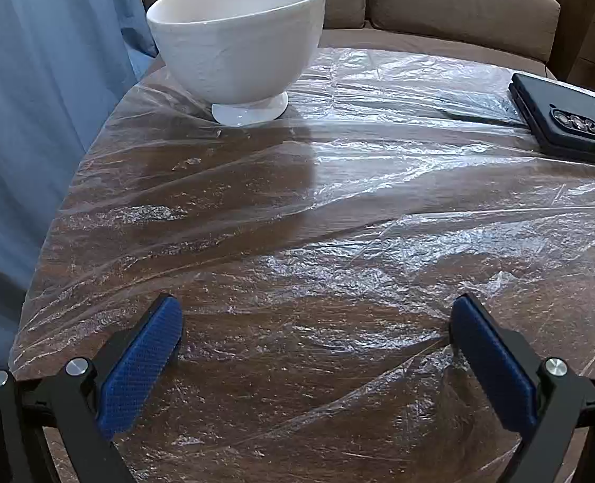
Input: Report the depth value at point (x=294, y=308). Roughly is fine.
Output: Approximately 11 centimetres.
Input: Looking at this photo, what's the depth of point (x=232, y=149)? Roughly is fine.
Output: Approximately 15 centimetres.
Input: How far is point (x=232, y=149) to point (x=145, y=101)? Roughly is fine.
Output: Approximately 9 centimetres.
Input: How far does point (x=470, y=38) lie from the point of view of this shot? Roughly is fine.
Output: Approximately 102 centimetres.
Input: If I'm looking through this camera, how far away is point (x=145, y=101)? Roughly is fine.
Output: Approximately 18 centimetres.
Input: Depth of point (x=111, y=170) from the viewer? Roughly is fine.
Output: Approximately 15 centimetres.
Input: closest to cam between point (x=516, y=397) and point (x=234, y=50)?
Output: Point (x=516, y=397).
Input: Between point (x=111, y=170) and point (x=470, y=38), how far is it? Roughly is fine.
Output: Approximately 145 centimetres.
